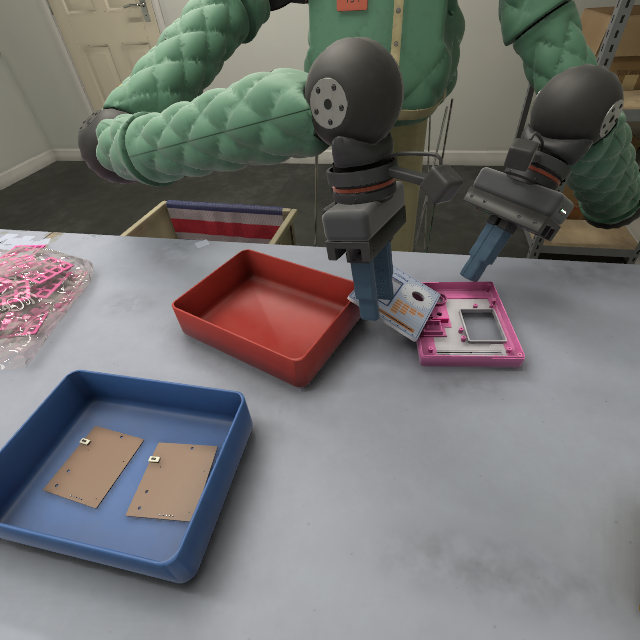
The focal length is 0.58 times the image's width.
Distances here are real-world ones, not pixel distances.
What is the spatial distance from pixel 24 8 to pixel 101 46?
55.0 centimetres

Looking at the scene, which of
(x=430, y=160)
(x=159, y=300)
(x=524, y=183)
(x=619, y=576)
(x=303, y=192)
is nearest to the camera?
(x=619, y=576)

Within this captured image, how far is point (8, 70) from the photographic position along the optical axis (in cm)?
297.7

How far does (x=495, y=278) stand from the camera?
0.550 metres

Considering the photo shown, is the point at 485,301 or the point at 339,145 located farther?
the point at 485,301

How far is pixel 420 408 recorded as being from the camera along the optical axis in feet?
1.302

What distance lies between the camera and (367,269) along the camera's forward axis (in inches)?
15.38

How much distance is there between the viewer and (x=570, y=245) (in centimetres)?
173.7

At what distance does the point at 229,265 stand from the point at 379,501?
366mm

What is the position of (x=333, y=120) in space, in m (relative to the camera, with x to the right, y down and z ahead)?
(0.011, -0.168, 0.319)

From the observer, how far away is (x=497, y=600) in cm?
27.4

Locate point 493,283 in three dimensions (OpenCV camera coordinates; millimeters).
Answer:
(248, -52, 542)

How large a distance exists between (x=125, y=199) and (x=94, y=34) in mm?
1189

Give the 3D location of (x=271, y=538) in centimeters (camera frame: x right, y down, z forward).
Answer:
(-4.0, 18.1, 31.4)

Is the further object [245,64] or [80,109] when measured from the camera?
[80,109]

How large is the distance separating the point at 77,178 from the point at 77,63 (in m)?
0.825

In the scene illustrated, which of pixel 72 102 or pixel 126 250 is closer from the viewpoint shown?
pixel 126 250

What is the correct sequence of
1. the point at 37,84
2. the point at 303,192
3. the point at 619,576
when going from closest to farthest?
the point at 619,576
the point at 303,192
the point at 37,84

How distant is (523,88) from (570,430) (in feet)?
9.051

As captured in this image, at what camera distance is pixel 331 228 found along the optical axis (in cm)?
35.9

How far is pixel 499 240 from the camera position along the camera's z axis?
1.564 feet

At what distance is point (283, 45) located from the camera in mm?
2498

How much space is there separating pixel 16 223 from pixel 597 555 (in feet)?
10.715
